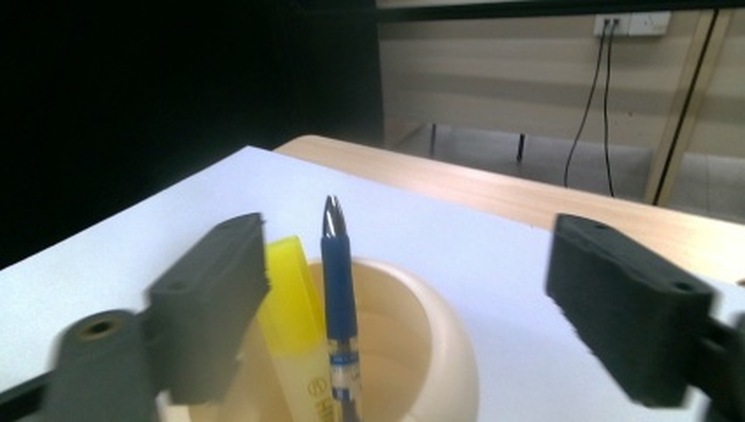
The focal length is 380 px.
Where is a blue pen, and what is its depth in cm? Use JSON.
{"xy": [334, 241], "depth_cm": 14.1}
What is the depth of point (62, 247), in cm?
38.5
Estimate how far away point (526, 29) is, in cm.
120.6
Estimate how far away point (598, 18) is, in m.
1.083
